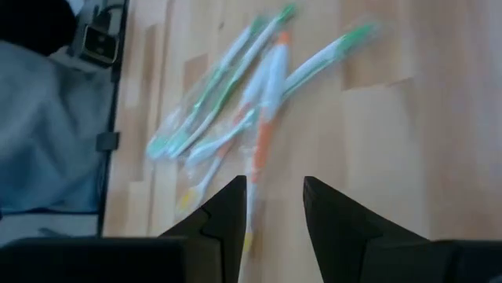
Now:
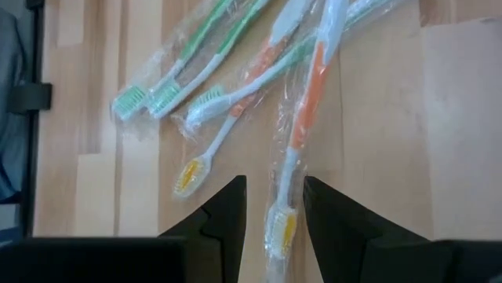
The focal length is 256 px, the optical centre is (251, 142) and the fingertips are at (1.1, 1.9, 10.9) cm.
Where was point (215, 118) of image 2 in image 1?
[206, 158]
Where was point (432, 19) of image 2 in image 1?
[351, 84]
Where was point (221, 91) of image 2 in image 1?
[210, 139]
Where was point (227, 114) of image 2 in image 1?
[215, 155]
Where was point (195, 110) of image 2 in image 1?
[193, 153]
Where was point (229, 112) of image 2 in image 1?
[216, 154]
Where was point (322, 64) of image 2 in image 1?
[267, 122]
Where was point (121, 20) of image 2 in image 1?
[159, 88]
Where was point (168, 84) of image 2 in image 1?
[180, 133]
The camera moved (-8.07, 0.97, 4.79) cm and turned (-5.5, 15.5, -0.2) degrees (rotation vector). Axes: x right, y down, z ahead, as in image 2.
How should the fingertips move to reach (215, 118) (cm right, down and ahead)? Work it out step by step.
Same point in image 1: (206, 158)
Lens distortion: small
Without the rotation = (206, 158) rotated by (5.5, -15.5, 0.2) degrees = (129, 133)
Shift in x = 129 - 215 = -86 px
Pixels from centre = 129 - 251 = -122 px
Depth = (focal length × move right - pixels from centre × move ahead) / shift = (256 × (-8.07) - (-122) × 4.79) / (-86) = (-2065.92 - (-584.38)) / (-86) = -1481.54 / (-86) = 17.2 cm
Right of the camera = (x - centre x) × depth / focal length = (215 - 251) × 17.2 / 256 = -2.4 cm
Down from the camera = (y - centre y) × depth / focal length = (118 - 142) × 17.2 / 256 = -1.6 cm
Offset = (right, down, depth) - fingertips = (-2.4, -1.6, 17.2) - (1.1, 1.9, 10.9) = (-3.5, -3.5, 6.3) cm
Would closing now pinch that exact spot? no
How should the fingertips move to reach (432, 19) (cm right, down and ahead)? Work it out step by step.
Same point in image 1: (351, 84)
Lens distortion: small
Without the rotation = (351, 84) rotated by (5.5, -15.5, 0.2) degrees = (279, 62)
Shift in x = 279 - 432 = -153 px
Pixels from centre = 279 - 251 = 28 px
Depth = (focal length × move right - pixels from centre × move ahead) / shift = (256 × (-8.07) - 28 × 4.79) / (-153) = (-2065.92 - 134.12) / (-153) = -2200.04 / (-153) = 14.4 cm
Right of the camera ≈ 10.4 cm
Down from the camera ≈ -7.0 cm
Offset = (right, down, depth) - fingertips = (10.4, -7.0, 14.4) - (1.1, 1.9, 10.9) = (9.3, -8.9, 3.5) cm
Would closing now pinch that exact spot? no
